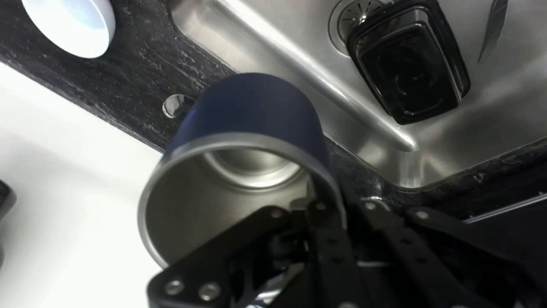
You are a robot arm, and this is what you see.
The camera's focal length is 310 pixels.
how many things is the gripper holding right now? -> just one
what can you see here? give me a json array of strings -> ["dark blue mug", "black gripper", "metal sink", "black container", "white cup or bowl", "dark countertop"]
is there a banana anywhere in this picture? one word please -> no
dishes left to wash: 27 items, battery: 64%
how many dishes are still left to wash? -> there are 27 items left to wash.
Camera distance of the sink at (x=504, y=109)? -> 21.5 inches
